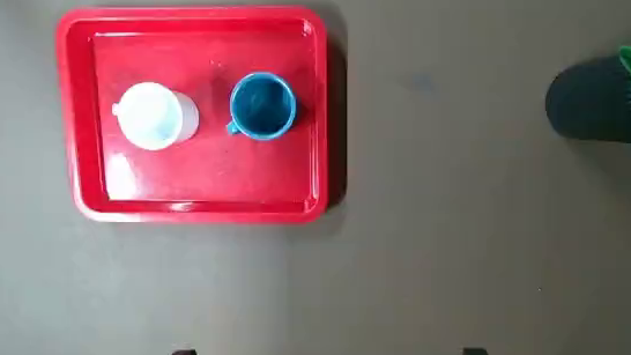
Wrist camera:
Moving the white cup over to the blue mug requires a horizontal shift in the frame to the right.
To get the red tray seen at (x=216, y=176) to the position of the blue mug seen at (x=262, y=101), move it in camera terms 6.8 cm to the right, 9.4 cm up and 2.9 cm back.
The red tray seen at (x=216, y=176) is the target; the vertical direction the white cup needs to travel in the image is down.
